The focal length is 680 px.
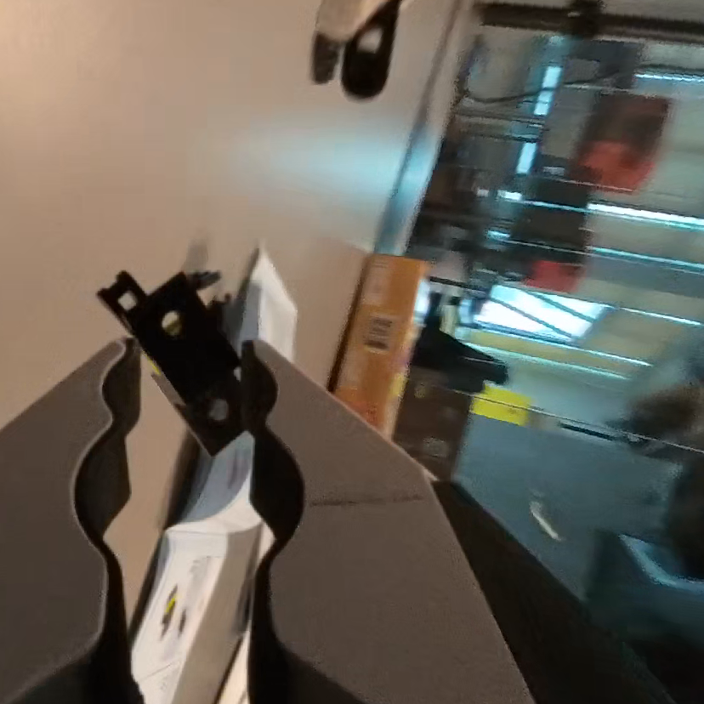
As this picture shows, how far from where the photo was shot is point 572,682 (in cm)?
7.3

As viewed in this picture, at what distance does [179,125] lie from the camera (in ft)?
0.685

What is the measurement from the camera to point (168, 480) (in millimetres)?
269

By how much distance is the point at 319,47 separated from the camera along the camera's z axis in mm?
317

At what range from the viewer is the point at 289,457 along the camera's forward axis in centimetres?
9.9

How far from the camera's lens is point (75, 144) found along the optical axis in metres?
0.157

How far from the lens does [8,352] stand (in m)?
0.148

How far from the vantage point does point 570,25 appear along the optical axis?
90.0 centimetres
